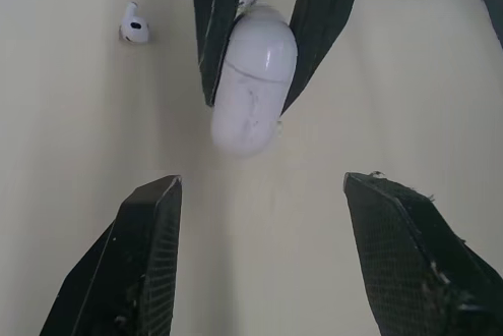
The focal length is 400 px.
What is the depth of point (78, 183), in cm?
19.5
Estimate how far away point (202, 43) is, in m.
0.11
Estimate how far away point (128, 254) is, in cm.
6.6
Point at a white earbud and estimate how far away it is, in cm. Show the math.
Pixel: (134, 29)
Edge pixels: (121, 22), (146, 22)
Size in pixels = 146 - 121 = 25 px
True size: about 1.4 cm
Depth = focal length * true size / size in pixels = 400 * 1.4 / 25 = 22.4 cm
